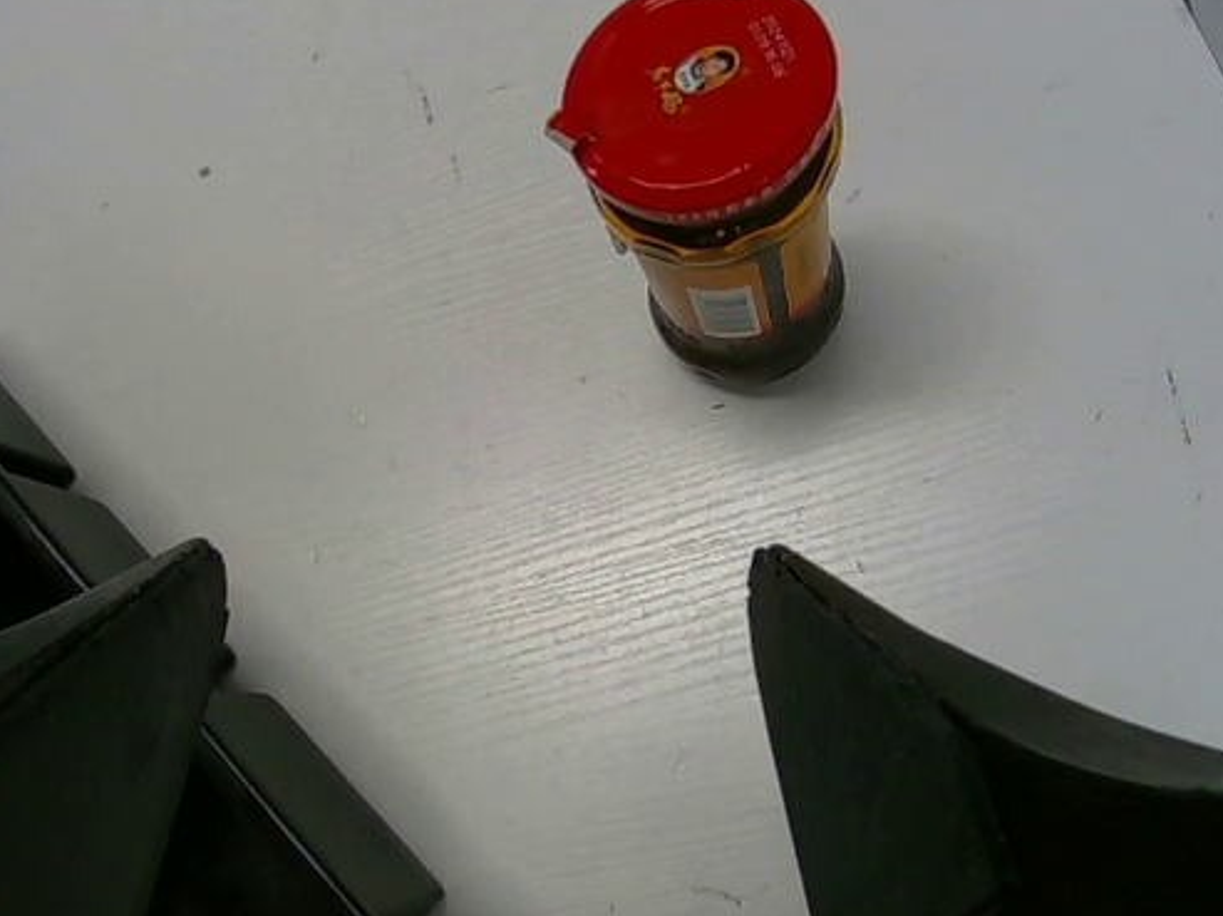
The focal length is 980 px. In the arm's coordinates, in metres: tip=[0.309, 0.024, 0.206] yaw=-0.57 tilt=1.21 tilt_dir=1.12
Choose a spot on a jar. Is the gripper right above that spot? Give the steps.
Jar: at (700, 115)
Spot straight below the gripper: (692, 676)
Gap right in the image ≈ 0.029 m
Gap up in the image ≈ 0.116 m
Image right, in the arm's axes = (cos(yaw), sin(yaw)) = (cos(-0.57), sin(-0.57)) = (0.842, -0.540)
Image up, in the arm's axes = (-sin(yaw), cos(yaw)) = (0.540, 0.842)
Move = gap right · image right + gap up · image up = 0.029 · (0.842, -0.540) + 0.116 · (0.540, 0.842) = (0.087, 0.082) m
Goal = tip + move = (0.309, 0.024) + (0.087, 0.082) = (0.396, 0.106) m
Distance to move = √(0.087² + 0.082²) = 0.120 m
Lined up (within 0.02 m)? 0.120 ≥ 0.02, so no
